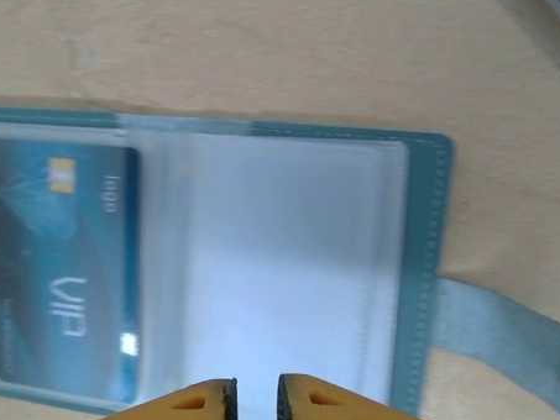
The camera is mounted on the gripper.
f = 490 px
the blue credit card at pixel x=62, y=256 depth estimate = 16.0 centimetres.
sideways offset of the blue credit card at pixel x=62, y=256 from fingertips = Left: 6.5 centimetres.
